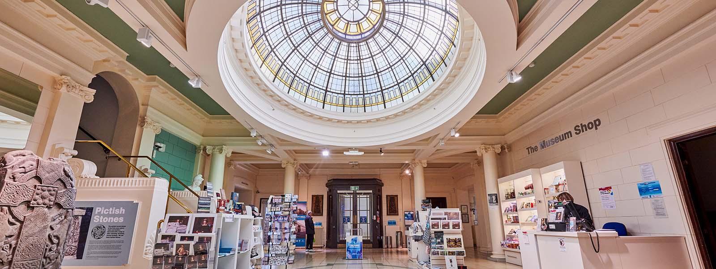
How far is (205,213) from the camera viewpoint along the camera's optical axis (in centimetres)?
441

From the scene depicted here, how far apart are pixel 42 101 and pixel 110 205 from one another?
2297mm

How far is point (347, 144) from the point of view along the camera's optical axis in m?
10.5

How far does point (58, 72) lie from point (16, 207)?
4520 mm

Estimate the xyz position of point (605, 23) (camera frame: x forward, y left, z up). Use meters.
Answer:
(5.07, -4.11, 1.83)

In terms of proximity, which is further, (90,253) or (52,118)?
(52,118)

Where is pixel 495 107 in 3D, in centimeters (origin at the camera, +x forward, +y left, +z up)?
(908, -409, 81)

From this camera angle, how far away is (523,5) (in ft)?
14.7

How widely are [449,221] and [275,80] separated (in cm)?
643

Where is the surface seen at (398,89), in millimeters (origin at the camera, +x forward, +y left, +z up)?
(10766, -1429, 1587)

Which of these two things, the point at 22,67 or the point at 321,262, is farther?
the point at 321,262

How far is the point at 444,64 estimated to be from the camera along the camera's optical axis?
864 centimetres

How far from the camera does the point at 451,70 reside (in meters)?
7.49

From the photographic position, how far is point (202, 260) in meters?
3.87

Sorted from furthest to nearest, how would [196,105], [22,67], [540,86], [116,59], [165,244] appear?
[196,105], [540,86], [116,59], [22,67], [165,244]

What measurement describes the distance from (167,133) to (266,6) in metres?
4.37

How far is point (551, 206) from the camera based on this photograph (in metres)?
7.20

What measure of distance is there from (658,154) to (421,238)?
18.1 feet

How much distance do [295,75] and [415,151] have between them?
564 centimetres

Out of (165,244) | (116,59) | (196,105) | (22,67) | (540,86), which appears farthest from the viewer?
(196,105)

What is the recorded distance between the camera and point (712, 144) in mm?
4773

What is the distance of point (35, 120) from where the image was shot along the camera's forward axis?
4.84 metres

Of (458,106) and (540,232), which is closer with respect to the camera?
(540,232)
